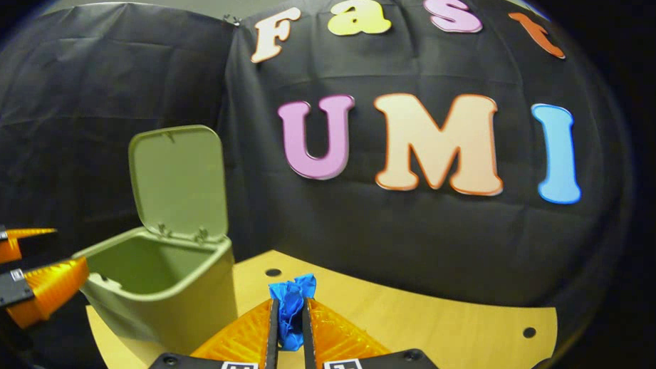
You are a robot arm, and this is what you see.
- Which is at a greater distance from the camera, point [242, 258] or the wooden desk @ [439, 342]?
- Point [242, 258]
